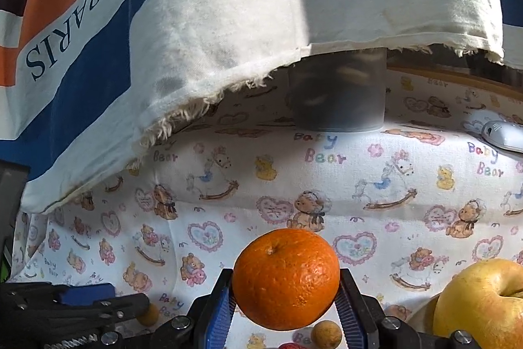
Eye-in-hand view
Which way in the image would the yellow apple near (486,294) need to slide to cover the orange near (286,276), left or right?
Left.
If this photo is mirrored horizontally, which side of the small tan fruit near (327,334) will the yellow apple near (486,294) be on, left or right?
Left.
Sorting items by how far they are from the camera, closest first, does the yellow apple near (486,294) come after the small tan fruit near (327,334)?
No.
